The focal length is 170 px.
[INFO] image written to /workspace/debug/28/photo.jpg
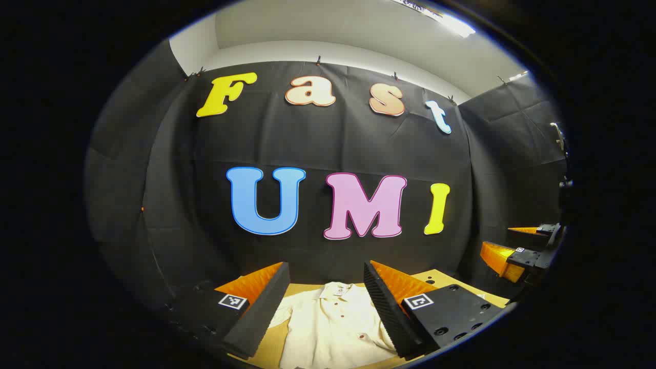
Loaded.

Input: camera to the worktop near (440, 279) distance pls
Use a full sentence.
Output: The range from the camera to the worktop near (440, 279) is 0.595 m.
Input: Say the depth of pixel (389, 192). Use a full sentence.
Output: From the lens, pixel (389, 192) is about 0.670 m away.
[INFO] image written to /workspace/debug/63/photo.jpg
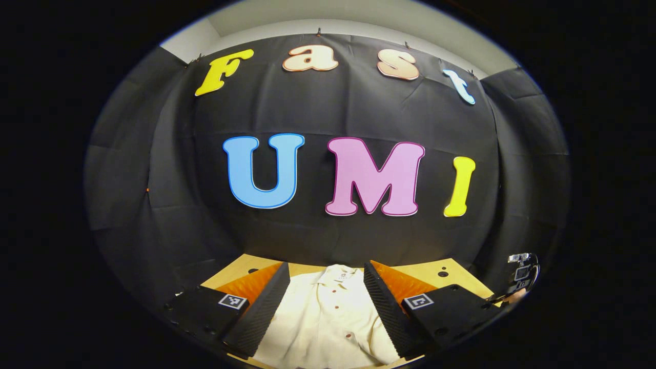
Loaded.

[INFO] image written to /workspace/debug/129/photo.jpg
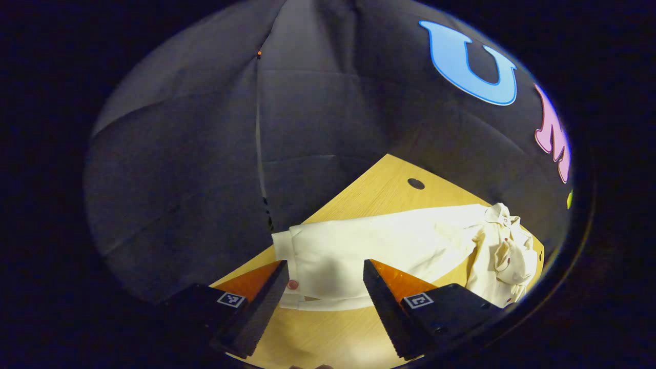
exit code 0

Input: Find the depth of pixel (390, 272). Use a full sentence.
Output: The distance from the camera to pixel (390, 272) is 0.110 m.
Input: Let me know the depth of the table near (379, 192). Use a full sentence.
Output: Seen from the camera, the table near (379, 192) lies at a depth of 0.381 m.
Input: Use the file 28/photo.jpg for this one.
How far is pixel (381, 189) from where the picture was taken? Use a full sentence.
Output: Seen from the camera, pixel (381, 189) lies at a depth of 0.668 m.
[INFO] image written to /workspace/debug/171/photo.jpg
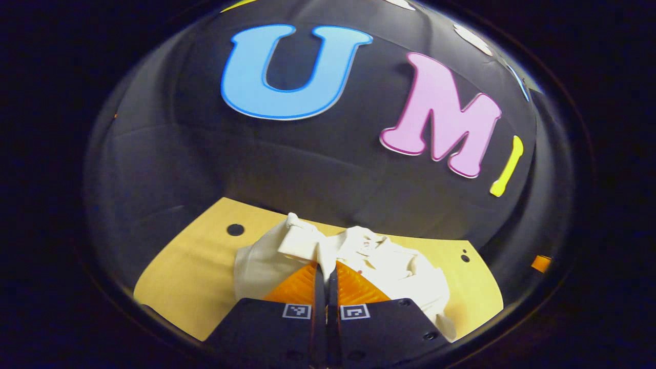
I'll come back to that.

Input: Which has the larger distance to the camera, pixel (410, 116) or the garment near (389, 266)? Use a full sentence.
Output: As for pixel (410, 116) and the garment near (389, 266), the farther away is the garment near (389, 266).
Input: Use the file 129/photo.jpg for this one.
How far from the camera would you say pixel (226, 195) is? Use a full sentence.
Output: In camera coordinates, pixel (226, 195) has a depth of 0.473 m.
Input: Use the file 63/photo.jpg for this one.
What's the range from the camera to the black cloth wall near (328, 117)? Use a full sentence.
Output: The black cloth wall near (328, 117) sits 0.533 m from the camera.
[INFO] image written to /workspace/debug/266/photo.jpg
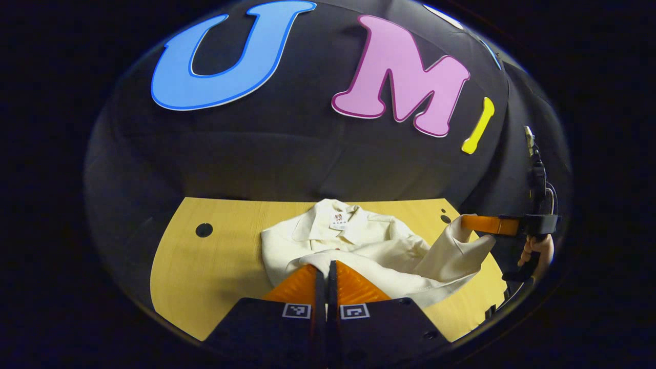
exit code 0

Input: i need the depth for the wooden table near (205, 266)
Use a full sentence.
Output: The wooden table near (205, 266) appears at a camera distance of 0.264 m.
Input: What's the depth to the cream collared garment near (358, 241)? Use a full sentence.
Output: The cream collared garment near (358, 241) sits 0.410 m from the camera.
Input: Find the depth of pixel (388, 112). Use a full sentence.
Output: Pixel (388, 112) sits 0.302 m from the camera.
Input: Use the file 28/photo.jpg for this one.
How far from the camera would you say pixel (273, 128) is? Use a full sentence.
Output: The z-distance from the camera to pixel (273, 128) is 0.641 m.
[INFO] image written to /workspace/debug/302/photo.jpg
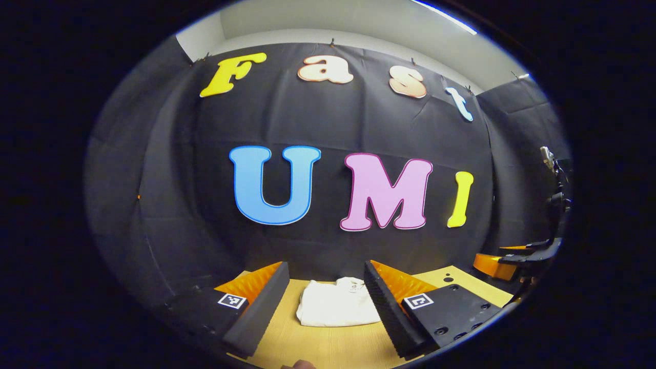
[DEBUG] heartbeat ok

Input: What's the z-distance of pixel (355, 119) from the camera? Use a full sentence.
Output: The distance between the camera and pixel (355, 119) comes out to 0.522 m.
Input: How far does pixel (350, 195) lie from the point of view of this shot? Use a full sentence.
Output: Pixel (350, 195) sits 0.543 m from the camera.
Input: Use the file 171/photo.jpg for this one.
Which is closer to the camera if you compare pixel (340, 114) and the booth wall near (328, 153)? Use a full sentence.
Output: Of pixel (340, 114) and the booth wall near (328, 153), the lower depth value goes to pixel (340, 114).
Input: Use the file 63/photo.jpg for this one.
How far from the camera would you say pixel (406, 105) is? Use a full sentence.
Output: From where the picture was taken, pixel (406, 105) is about 0.493 m away.
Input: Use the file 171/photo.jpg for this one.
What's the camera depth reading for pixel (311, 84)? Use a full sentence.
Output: Pixel (311, 84) sits 0.271 m from the camera.
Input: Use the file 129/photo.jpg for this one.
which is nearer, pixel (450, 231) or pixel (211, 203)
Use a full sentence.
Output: In the comparison between pixel (450, 231) and pixel (211, 203), the closer to the camera is pixel (450, 231).
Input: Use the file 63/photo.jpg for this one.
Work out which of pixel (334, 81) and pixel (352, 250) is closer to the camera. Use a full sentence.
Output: Measured from the camera, the closer of pixel (334, 81) and pixel (352, 250) is pixel (334, 81).
